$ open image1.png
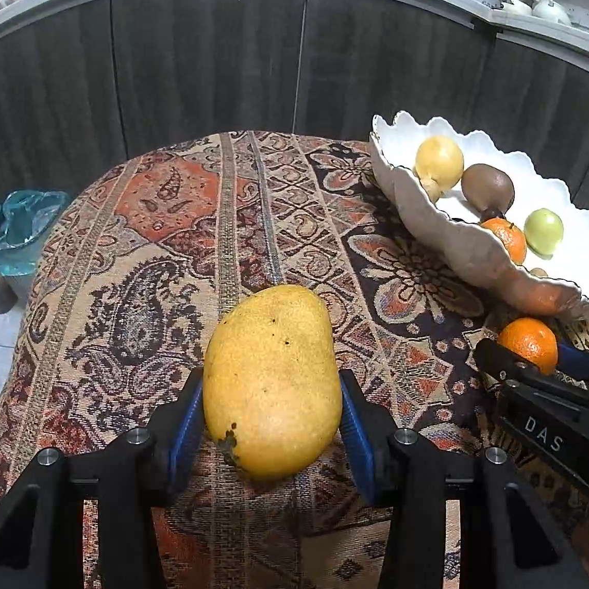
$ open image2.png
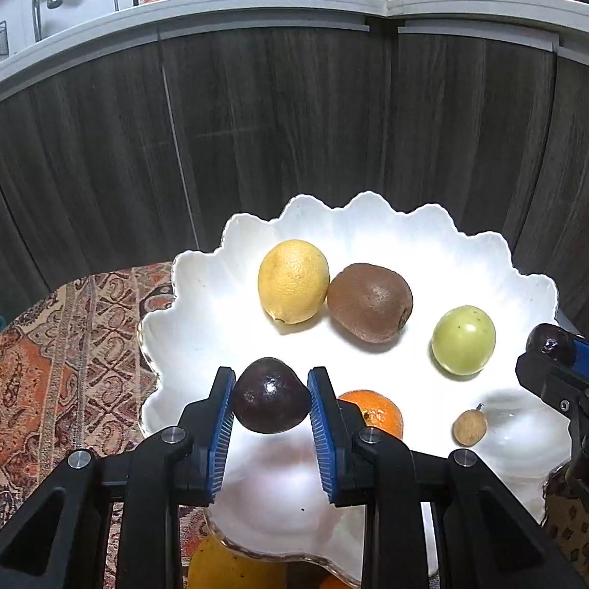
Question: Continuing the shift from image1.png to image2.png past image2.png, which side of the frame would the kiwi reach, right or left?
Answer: left

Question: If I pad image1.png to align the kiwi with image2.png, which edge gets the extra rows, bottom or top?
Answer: top

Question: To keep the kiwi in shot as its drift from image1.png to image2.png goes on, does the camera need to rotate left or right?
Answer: left

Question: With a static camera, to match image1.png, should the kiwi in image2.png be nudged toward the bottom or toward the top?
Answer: toward the top

